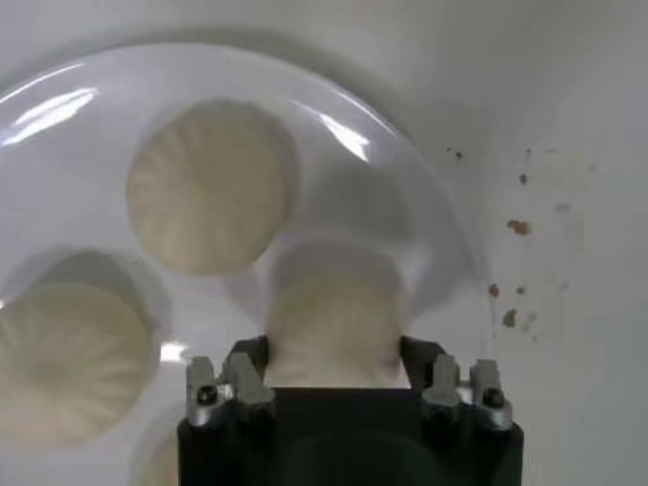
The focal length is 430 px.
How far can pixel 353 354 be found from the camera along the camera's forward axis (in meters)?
0.217

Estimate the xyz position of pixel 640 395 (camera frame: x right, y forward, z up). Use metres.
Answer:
(0.202, 0.278, -0.097)

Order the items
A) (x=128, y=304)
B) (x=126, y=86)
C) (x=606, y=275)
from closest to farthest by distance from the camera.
(x=126, y=86), (x=128, y=304), (x=606, y=275)

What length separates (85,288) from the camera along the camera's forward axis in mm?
210

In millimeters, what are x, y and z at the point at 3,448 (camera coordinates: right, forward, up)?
(-165, 217, -106)

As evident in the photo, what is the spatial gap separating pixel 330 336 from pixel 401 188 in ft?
0.287

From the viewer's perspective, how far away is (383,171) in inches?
9.18

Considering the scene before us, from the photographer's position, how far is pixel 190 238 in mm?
209

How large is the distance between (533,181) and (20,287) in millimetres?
292

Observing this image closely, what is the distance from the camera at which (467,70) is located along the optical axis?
0.257 m

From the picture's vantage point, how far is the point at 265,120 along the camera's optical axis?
0.724ft

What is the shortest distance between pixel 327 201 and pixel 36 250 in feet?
0.498

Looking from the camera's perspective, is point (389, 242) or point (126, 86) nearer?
point (126, 86)

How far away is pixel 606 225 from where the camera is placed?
271mm

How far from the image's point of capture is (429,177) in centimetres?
23.2

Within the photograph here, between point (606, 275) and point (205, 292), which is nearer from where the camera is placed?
point (205, 292)

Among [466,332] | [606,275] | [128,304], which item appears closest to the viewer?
[128,304]

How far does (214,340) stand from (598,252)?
0.781 feet

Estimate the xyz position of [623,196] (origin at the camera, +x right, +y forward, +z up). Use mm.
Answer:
(188, 273, 29)

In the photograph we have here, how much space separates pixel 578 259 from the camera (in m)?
0.269

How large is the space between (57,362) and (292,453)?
122 millimetres

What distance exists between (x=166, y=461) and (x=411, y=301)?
15.9 centimetres

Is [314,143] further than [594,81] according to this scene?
No
